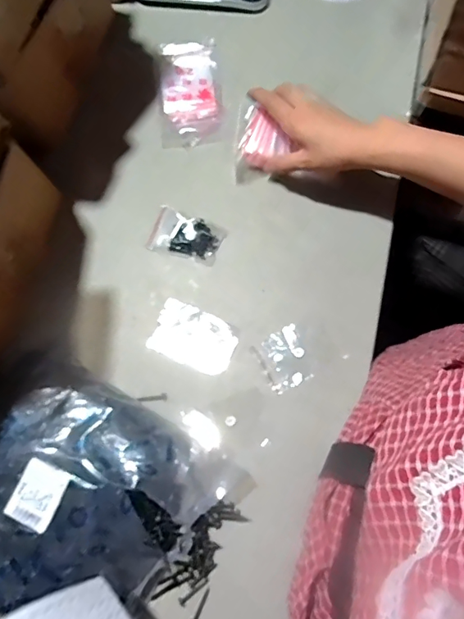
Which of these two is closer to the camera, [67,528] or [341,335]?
[67,528]

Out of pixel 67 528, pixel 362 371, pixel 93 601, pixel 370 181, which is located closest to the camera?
pixel 93 601

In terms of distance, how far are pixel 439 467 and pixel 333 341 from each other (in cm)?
25.2

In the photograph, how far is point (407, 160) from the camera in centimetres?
44.7

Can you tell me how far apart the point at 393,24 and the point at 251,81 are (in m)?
0.244

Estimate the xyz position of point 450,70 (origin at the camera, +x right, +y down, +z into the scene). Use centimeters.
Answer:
(25.1, -27.4, 48.6)

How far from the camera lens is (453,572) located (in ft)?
0.770

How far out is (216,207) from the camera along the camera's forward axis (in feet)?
1.834

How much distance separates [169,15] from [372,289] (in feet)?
1.582

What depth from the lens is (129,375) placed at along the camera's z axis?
523 millimetres

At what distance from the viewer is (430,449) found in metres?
0.277

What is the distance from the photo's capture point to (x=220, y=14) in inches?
24.34

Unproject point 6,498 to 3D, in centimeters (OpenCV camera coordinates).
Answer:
(-19.7, 16.3, 44.7)

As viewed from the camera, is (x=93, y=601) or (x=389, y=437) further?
(x=93, y=601)

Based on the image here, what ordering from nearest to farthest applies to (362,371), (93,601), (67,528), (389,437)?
(389,437) → (93,601) → (67,528) → (362,371)

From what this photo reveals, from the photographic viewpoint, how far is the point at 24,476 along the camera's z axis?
44.2 centimetres

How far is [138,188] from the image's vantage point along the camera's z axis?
1.861ft

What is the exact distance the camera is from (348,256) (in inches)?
20.69

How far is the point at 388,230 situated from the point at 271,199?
145 mm

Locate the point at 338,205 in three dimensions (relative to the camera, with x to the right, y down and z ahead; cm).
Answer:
(13.2, -12.9, 54.9)

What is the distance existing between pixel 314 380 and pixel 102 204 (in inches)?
12.82

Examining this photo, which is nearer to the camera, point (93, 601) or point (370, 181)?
point (93, 601)

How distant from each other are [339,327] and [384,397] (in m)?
0.118
